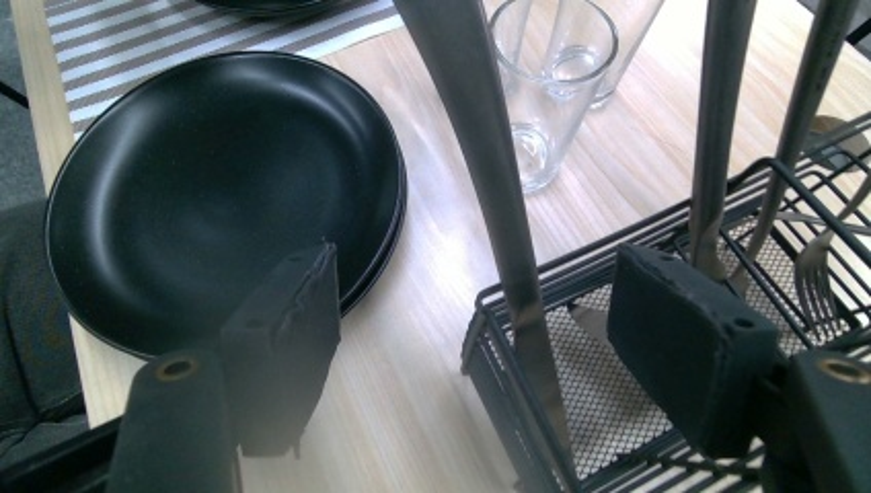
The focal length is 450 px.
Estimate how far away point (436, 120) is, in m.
0.331
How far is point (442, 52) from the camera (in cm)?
9.7
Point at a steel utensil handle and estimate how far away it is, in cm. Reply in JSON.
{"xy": [824, 66], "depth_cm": 13.4}
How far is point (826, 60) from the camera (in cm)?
13.3
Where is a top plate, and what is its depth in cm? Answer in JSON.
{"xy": [235, 167], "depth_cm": 29.9}
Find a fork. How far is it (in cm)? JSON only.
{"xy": [812, 261], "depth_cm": 22.8}
